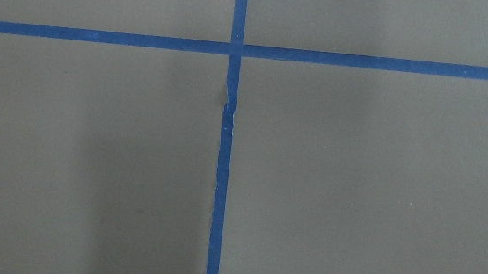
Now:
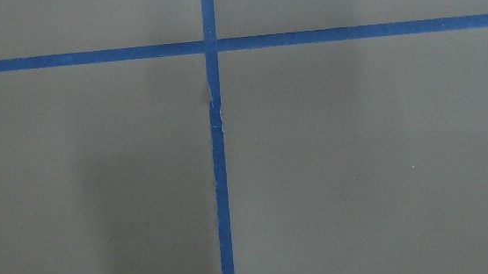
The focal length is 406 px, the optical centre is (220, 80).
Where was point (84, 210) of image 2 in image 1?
[83, 186]
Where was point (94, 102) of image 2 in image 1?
[112, 82]
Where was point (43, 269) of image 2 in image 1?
[32, 236]
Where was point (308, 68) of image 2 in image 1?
[326, 88]
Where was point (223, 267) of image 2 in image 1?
[208, 267]
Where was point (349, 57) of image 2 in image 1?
[368, 86]
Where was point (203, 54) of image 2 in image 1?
[227, 56]
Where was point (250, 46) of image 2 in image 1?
[274, 57]
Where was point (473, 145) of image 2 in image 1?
[472, 193]
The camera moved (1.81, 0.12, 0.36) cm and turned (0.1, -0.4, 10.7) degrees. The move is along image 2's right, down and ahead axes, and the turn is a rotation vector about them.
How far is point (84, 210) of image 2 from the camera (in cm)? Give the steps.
In image 1: (83, 186)
Lens distortion: small
Without the rotation = (83, 186) rotated by (-0.1, 0.4, -10.7) degrees = (108, 210)
Parallax in x = 108 - 84 = 24 px
Pixels from centre = 108 - 220 = -112 px
Depth = (focal length × move right - pixels from centre × move ahead) / parallax = (406 × 1.81 - (-112) × 0.36) / 24 = (734.86 - (-40.32)) / 24 = 775.18 / 24 = 32.3 cm
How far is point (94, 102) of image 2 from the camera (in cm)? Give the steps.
In image 1: (112, 82)
Lens distortion: small
Without the rotation = (112, 82) rotated by (-0.1, 0.4, -10.7) degrees = (117, 102)
Parallax in x = 117 - 94 = 23 px
Pixels from centre = 117 - 220 = -103 px
Depth = (focal length × move right - pixels from centre × move ahead) / parallax = (406 × 1.81 - (-103) × 0.36) / 23 = (734.86 - (-37.08)) / 23 = 771.94 / 23 = 33.6 cm
